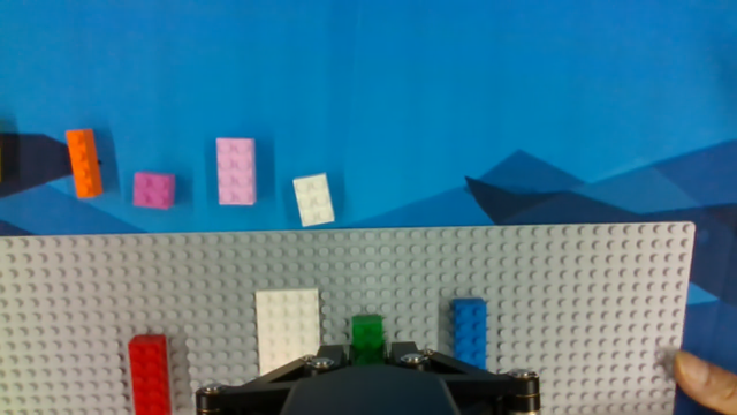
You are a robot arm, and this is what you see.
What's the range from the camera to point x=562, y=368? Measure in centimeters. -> 28.8 cm.
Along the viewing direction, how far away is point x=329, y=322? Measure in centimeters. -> 27.9 cm.
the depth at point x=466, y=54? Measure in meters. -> 0.253 m.
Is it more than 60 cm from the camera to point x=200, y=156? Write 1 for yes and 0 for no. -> 0
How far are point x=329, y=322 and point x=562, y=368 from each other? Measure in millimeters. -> 131 mm.
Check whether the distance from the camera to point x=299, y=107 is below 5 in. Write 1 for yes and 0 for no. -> 0
